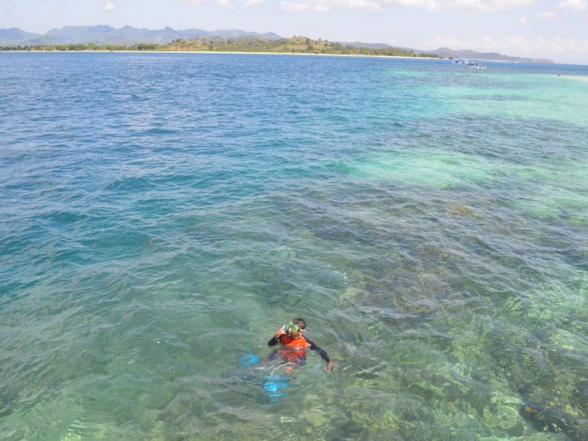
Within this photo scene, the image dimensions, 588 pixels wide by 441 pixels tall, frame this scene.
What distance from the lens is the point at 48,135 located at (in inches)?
1340

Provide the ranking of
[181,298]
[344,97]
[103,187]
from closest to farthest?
[181,298]
[103,187]
[344,97]

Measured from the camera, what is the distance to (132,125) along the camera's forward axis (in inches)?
1567

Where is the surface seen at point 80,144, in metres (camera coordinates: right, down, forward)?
(-18.54, -6.61, 32.12)

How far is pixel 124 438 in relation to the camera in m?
9.14

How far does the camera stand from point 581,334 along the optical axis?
13.3m

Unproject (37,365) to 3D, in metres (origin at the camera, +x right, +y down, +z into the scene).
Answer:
(-7.71, 4.36, 11.10)

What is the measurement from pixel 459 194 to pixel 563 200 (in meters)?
6.50

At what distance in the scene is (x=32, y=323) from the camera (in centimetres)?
1265

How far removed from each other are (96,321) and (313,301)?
7786 mm

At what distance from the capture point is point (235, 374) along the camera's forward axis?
11.2m

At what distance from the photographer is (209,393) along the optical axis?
10476 mm

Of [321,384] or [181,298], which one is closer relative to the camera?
[321,384]

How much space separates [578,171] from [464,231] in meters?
18.5

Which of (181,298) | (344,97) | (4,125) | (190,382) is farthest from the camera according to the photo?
(344,97)

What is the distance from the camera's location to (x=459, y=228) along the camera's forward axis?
66.2 ft

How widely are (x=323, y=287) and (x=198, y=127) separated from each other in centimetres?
3011

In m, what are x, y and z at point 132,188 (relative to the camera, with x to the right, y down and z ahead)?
(-10.39, -2.03, 23.90)

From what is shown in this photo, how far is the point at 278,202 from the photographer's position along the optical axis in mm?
22839

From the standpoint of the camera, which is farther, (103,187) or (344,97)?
(344,97)

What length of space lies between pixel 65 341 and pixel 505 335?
14577 millimetres

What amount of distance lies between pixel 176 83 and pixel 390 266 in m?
73.9

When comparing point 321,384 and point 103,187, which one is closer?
point 321,384
